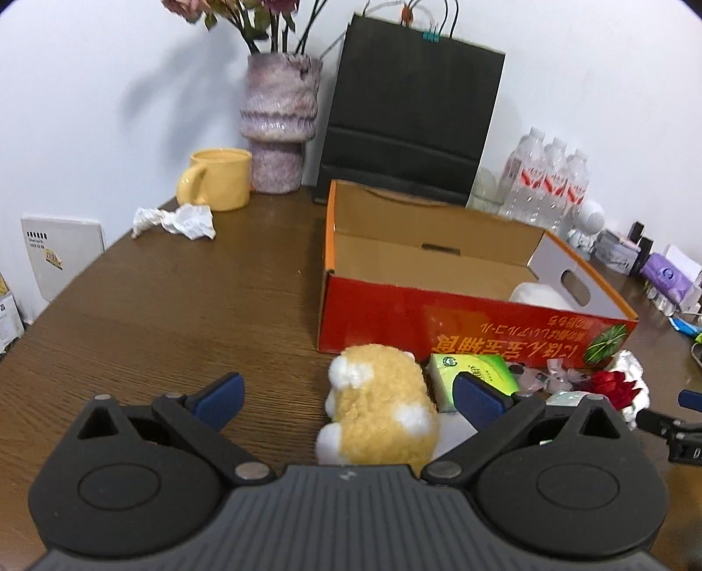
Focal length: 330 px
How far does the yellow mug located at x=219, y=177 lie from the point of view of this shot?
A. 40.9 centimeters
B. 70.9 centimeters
A
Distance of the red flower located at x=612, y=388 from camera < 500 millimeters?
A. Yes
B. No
A
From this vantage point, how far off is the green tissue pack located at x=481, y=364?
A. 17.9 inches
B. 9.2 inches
B
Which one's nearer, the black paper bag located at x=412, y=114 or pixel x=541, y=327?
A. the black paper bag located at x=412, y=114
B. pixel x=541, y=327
B
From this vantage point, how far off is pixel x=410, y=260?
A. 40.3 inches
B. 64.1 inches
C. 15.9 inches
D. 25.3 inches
C
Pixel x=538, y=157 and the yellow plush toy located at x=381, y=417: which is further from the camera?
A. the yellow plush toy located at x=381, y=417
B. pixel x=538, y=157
B
